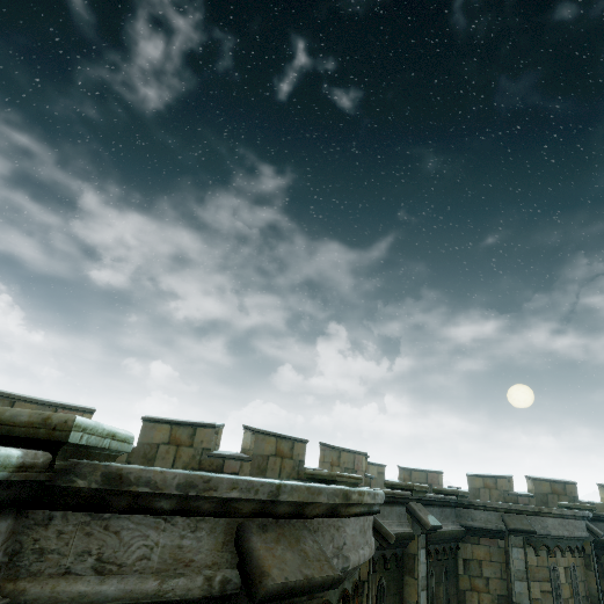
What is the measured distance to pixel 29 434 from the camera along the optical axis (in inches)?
89.3

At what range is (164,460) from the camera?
10.6 m

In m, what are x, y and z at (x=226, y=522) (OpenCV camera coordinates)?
(-0.59, 1.79, 2.88)

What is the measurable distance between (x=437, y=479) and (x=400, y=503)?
12869mm

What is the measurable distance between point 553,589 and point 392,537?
962 centimetres

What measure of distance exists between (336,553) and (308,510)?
833 mm

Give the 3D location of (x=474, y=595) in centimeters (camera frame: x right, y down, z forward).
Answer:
(543, 929, 1068)

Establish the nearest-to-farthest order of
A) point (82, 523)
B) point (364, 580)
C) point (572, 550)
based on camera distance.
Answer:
point (82, 523), point (364, 580), point (572, 550)

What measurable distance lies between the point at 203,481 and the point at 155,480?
1.11ft

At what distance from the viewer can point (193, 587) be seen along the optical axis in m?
2.55

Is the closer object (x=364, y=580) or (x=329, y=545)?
(x=329, y=545)

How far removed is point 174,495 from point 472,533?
41.5ft

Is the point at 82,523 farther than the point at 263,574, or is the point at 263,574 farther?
the point at 263,574

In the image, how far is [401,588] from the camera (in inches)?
346

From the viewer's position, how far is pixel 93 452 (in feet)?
8.73

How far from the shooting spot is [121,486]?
2.44 meters

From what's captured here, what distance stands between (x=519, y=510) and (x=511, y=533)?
0.84 meters

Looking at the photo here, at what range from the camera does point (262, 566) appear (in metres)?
2.63

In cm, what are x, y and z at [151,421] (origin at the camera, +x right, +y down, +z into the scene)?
(-441, 364, 1100)

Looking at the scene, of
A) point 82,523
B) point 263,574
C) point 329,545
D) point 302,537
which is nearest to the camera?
point 82,523

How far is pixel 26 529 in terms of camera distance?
7.49 ft

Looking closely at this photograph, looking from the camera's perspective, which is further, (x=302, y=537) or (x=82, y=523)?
(x=302, y=537)

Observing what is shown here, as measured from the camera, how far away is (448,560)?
35.4ft
